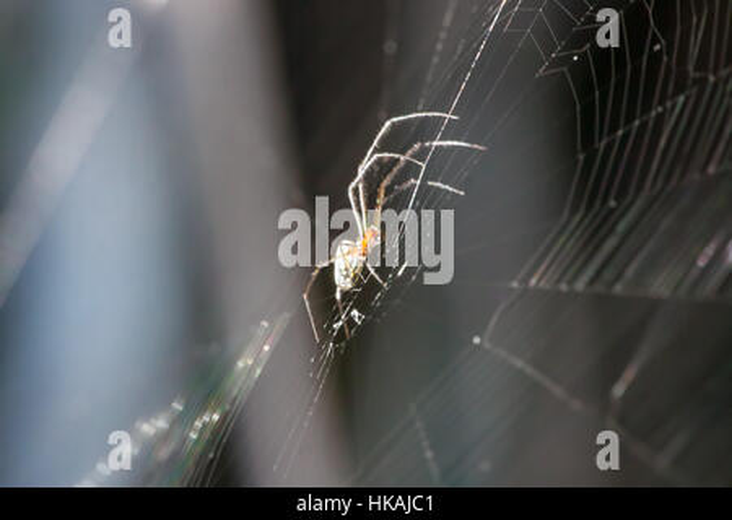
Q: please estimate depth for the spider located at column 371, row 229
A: 15.4 centimeters.
